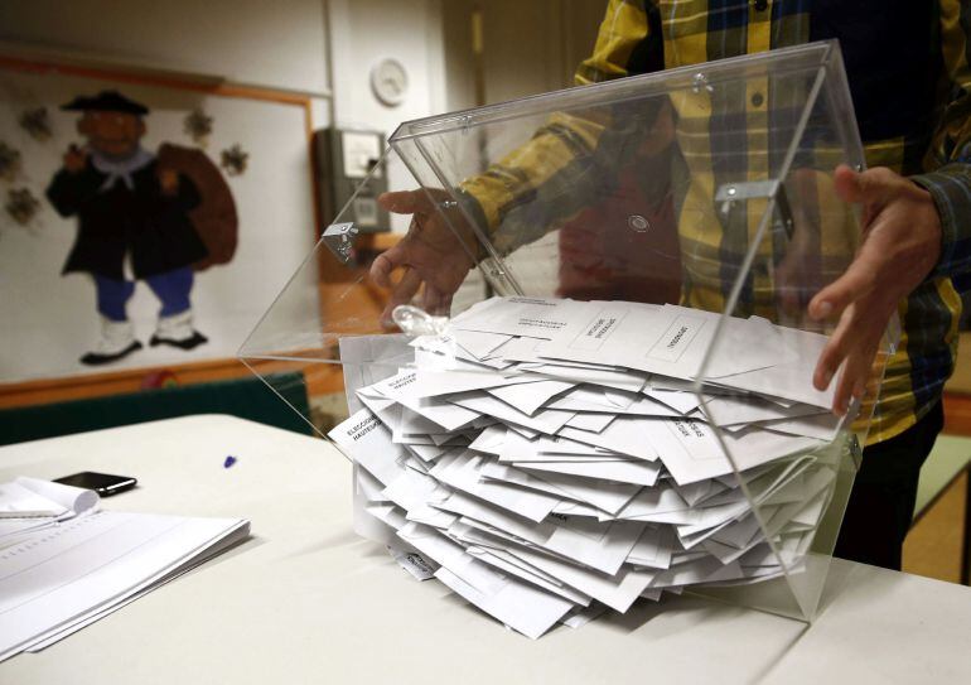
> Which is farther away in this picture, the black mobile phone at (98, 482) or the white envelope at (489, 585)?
The black mobile phone
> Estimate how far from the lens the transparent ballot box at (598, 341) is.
87.7 cm
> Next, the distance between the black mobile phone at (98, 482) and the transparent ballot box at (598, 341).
75.8 cm
